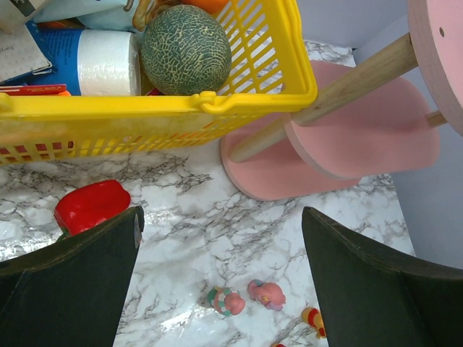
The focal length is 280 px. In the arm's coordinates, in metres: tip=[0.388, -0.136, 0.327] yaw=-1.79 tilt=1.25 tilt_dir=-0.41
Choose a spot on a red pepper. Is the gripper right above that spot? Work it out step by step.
Red pepper: at (94, 204)
Going straight down, the gripper lands at: (121, 248)
Offset right in the picture ≈ -0.048 m
Offset up in the picture ≈ 0.048 m
Picture right, in the arm's axes = (cos(yaw), sin(yaw)) = (cos(-1.79), sin(-1.79)) = (-0.217, -0.976)
Picture up, in the arm's axes = (-sin(yaw), cos(yaw)) = (0.976, -0.217)
Move = offset right × picture right + offset up × picture up = -0.048 × (-0.217, -0.976) + 0.048 × (0.976, -0.217) = (0.057, 0.036) m
New position = tip + move = (0.388, -0.136) + (0.057, 0.036) = (0.445, -0.100) m
Distance to move = √(0.057² + 0.036²) = 0.067 m
Lined up (within 0.02 m)? 0.067 ≥ 0.02, so no
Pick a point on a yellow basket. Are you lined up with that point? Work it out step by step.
Yellow basket: at (42, 128)
Going straight down, the gripper lands at: (121, 248)
Offset right in the picture ≈ -0.104 m
Offset up in the picture ≈ 0.088 m
Picture right, in the arm's axes = (cos(yaw), sin(yaw)) = (cos(-1.79), sin(-1.79)) = (-0.217, -0.976)
Picture up, in the arm's axes = (-sin(yaw), cos(yaw)) = (0.976, -0.217)
Move = offset right × picture right + offset up × picture up = -0.104 × (-0.217, -0.976) + 0.088 × (0.976, -0.217) = (0.108, 0.082) m
New position = tip + move = (0.388, -0.136) + (0.108, 0.082) = (0.496, -0.054) m
Distance to move = √(0.108² + 0.082²) = 0.136 m
Lined up (within 0.02 m)? 0.136 ≥ 0.02, so no
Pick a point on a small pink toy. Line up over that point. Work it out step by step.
Small pink toy: at (269, 294)
Going straight down, the gripper lands at: (121, 248)
Offset right in the picture ≈ 0.220 m
Offset up in the picture ≈ -0.066 m
Picture right, in the arm's axes = (cos(yaw), sin(yaw)) = (cos(-1.79), sin(-1.79)) = (-0.217, -0.976)
Picture up, in the arm's axes = (-sin(yaw), cos(yaw)) = (0.976, -0.217)
Move = offset right × picture right + offset up × picture up = 0.220 × (-0.217, -0.976) + (-0.066) × (0.976, -0.217) = (-0.112, -0.200) m
New position = tip + move = (0.388, -0.136) + (-0.112, -0.200) = (0.276, -0.336) m
Distance to move = √((-0.112)² + (-0.200)²) = 0.229 m
Lined up before moving (within 0.02 m)? 0.229 ≥ 0.02, so no
